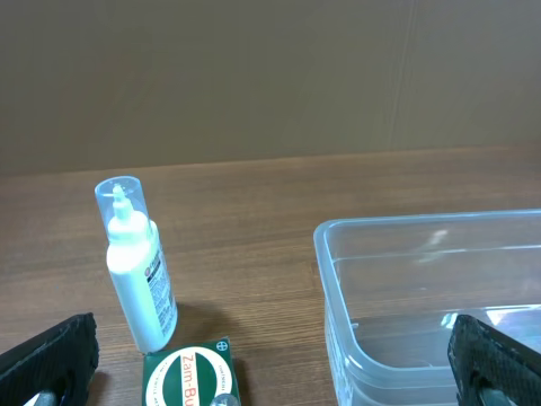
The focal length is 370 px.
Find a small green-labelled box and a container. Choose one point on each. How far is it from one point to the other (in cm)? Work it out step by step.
Small green-labelled box: pixel (188, 376), depth ≈ 24.2 cm
Container: pixel (529, 270), depth ≈ 30.4 cm
Difference across the image ≈ 27.6 cm
Depth difference = 30.4 - 24.2 = 6.2 cm
Distance = √(difference across the image² + depth difference²) = √(27.6² + 6.2²) = 28.3 cm
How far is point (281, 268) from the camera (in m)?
0.379
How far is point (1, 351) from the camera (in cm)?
29.7
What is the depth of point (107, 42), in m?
0.505
